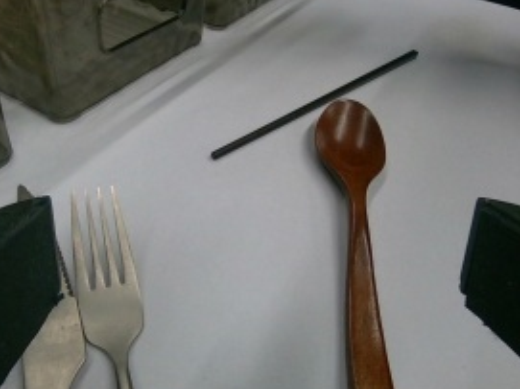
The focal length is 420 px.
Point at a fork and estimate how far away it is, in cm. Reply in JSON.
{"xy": [110, 307], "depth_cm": 16.4}
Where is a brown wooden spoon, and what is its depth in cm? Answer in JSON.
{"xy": [350, 148], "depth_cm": 23.0}
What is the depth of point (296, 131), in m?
0.265
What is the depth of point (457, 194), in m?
0.241
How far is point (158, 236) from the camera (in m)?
0.193
